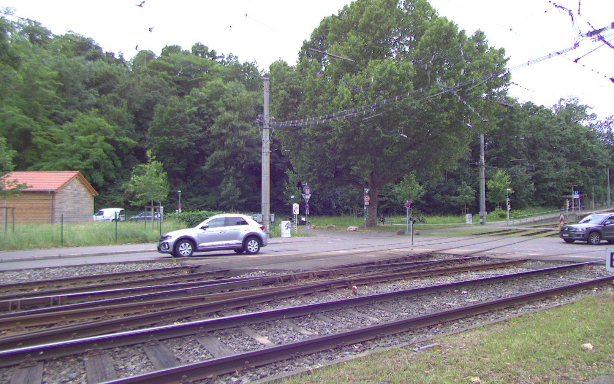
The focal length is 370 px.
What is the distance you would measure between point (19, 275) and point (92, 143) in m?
46.0

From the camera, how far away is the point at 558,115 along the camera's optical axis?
247 ft

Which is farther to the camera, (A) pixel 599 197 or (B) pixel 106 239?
(A) pixel 599 197

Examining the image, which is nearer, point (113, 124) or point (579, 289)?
point (579, 289)

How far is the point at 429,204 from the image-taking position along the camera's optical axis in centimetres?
6286

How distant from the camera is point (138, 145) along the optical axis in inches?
2225

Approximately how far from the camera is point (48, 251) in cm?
1562

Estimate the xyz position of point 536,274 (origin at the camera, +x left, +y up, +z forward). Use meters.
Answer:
(-6.14, -2.12, 10.22)

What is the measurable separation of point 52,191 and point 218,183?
23.3 meters

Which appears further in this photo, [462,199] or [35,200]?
[462,199]

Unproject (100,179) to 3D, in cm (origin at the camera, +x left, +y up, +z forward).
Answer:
(2786, 161, 4959)

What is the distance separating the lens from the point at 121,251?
1645 cm

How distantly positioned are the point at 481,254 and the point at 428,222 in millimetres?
27685

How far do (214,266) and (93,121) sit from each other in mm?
48321

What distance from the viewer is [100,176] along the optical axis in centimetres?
4768

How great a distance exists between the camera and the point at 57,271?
961 centimetres

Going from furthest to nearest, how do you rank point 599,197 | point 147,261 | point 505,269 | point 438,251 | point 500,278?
point 599,197 → point 438,251 → point 147,261 → point 505,269 → point 500,278

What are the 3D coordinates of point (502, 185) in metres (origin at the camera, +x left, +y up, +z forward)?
(-28.67, 0.87, 55.91)

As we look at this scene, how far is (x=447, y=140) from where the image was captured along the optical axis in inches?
1351

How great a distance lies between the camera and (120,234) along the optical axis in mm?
20866

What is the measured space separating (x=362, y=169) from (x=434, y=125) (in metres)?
6.87

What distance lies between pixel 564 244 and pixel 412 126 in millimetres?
15674

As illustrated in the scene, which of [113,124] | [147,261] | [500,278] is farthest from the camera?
[113,124]
